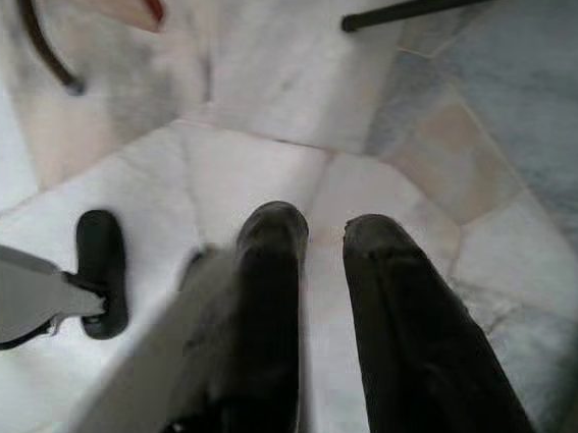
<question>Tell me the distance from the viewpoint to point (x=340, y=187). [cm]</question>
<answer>Approx. 64.2 cm</answer>
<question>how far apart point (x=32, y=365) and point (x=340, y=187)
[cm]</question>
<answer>Approx. 56.1 cm</answer>
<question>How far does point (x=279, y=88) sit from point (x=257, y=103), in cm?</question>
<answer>Approx. 4.2 cm</answer>
